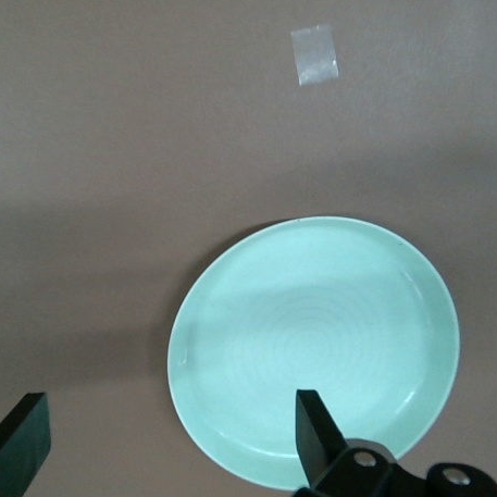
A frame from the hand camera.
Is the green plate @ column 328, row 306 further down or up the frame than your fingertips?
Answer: up
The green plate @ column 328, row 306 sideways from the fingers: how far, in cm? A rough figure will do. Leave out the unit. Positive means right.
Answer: 9
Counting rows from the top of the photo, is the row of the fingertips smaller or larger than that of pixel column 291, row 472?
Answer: smaller
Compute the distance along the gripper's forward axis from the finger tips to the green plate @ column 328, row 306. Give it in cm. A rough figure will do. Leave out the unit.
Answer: 11
